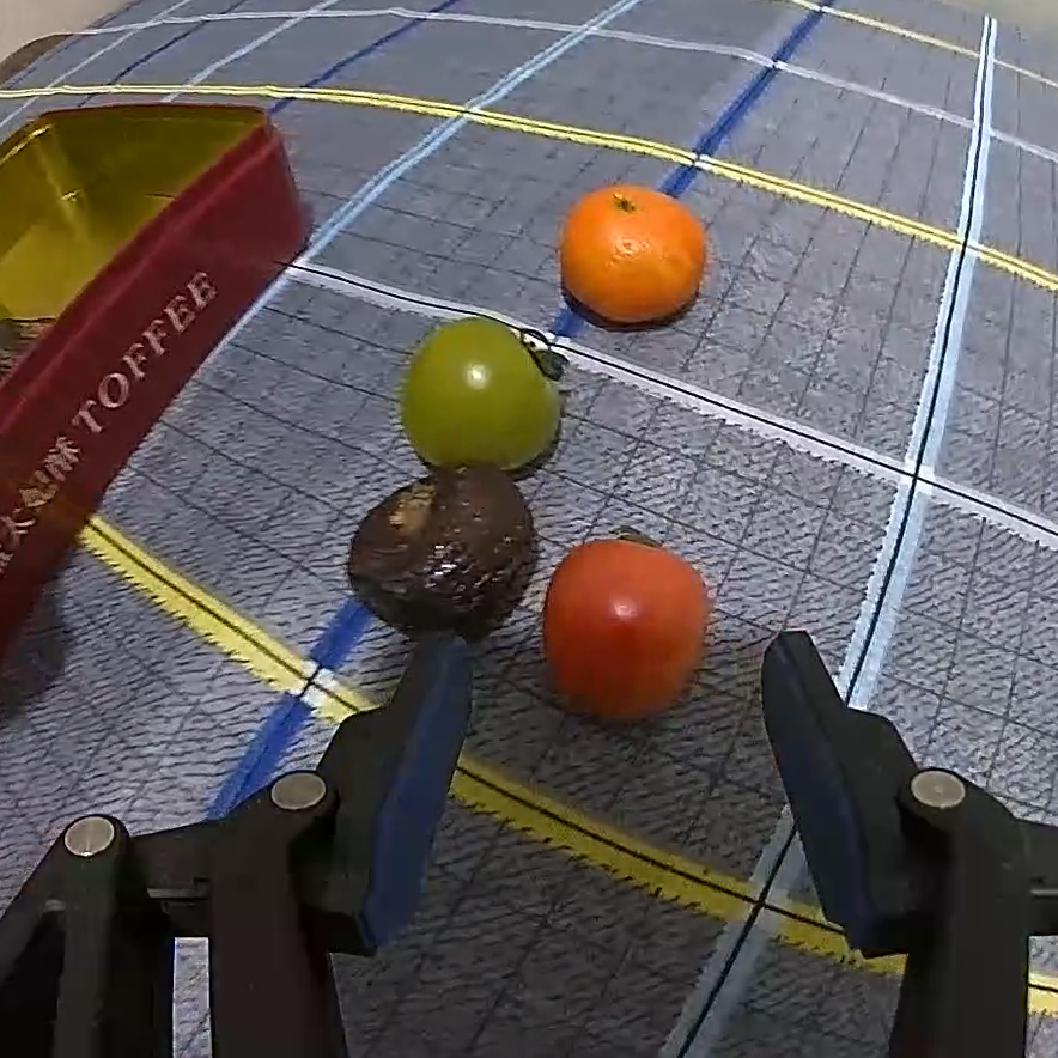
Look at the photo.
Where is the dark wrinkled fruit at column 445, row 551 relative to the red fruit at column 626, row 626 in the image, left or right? left
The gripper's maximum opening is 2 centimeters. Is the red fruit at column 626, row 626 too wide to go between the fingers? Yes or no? Yes
